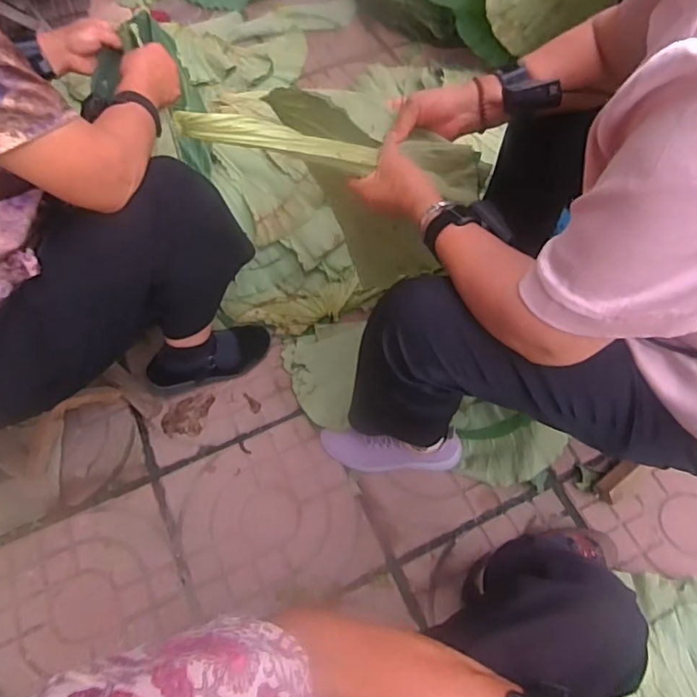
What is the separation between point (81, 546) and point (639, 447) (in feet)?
2.696

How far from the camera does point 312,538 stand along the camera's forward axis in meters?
0.879

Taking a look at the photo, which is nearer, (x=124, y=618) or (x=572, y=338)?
(x=572, y=338)

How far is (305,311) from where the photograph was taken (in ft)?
3.474

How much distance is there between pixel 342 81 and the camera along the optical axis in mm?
1469

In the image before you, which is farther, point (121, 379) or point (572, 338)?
point (121, 379)

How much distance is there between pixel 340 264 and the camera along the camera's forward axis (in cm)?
106.6

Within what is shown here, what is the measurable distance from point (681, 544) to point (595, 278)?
649 millimetres

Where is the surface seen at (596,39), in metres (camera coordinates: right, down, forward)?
(0.307, -0.382, 0.660)

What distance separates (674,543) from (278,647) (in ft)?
2.480

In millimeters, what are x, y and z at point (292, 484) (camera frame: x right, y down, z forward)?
(-94, 230, 922)

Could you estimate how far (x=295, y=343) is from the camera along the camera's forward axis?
3.418 feet

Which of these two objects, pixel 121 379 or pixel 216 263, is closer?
pixel 216 263

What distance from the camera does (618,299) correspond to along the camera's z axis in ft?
1.367

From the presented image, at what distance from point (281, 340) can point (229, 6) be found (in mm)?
1216

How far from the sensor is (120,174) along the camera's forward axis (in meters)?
0.624

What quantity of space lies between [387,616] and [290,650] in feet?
1.692

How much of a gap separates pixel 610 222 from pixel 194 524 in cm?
76.5

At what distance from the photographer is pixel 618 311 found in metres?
0.422

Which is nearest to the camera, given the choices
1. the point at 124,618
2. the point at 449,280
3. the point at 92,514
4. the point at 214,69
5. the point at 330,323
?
the point at 449,280

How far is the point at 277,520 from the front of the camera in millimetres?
893

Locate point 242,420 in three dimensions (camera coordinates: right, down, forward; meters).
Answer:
(-0.191, 0.131, 0.987)

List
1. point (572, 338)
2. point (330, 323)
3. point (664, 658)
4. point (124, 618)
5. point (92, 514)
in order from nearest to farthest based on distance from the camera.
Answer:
1. point (572, 338)
2. point (664, 658)
3. point (124, 618)
4. point (92, 514)
5. point (330, 323)
